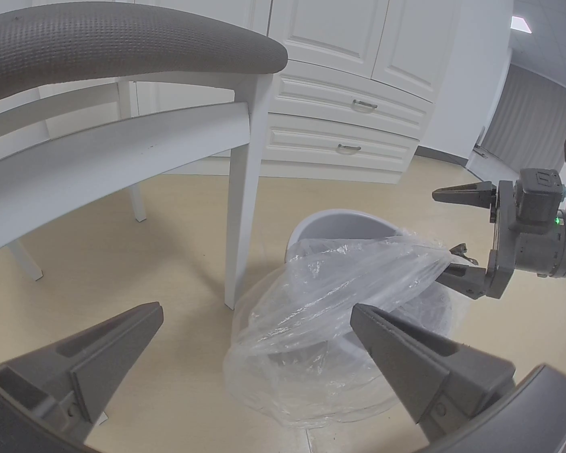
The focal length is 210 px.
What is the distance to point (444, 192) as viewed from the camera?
223mm

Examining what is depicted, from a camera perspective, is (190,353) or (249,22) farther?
(249,22)

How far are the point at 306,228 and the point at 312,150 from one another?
59.5 cm

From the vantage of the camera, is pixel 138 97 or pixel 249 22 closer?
pixel 249 22

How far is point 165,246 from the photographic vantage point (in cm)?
48.4

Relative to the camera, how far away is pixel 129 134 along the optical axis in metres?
0.09

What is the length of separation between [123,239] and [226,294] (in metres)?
0.33

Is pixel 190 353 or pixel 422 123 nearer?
pixel 190 353

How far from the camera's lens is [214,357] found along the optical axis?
335 mm

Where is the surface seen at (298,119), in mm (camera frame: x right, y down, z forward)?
(63, -376, 681)

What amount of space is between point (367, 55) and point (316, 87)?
230 millimetres

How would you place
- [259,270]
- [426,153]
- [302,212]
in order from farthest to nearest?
[426,153]
[302,212]
[259,270]

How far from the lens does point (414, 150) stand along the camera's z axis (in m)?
0.92

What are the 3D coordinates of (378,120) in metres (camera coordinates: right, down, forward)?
(0.396, -0.413, 0.749)

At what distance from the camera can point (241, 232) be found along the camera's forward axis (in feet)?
0.87

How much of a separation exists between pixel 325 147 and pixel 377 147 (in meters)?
0.25

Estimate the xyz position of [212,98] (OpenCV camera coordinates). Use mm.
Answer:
(-216, -405, 561)

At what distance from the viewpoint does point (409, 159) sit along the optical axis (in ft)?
3.10

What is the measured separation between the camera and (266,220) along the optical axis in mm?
643

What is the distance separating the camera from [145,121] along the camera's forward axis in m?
0.10

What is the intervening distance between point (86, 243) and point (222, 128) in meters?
0.56

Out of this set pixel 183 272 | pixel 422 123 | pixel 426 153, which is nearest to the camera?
pixel 183 272

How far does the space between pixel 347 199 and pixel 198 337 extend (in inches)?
27.96
